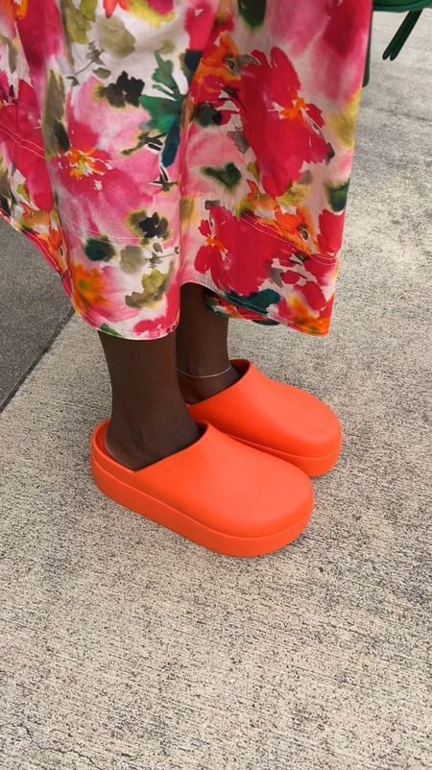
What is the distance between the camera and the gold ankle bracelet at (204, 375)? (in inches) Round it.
47 in

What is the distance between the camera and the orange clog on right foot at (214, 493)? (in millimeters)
1122 mm

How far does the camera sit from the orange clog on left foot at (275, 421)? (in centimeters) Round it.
119 cm

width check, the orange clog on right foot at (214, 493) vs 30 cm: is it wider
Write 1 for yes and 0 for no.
0

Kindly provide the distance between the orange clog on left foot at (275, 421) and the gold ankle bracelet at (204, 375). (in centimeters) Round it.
10 cm

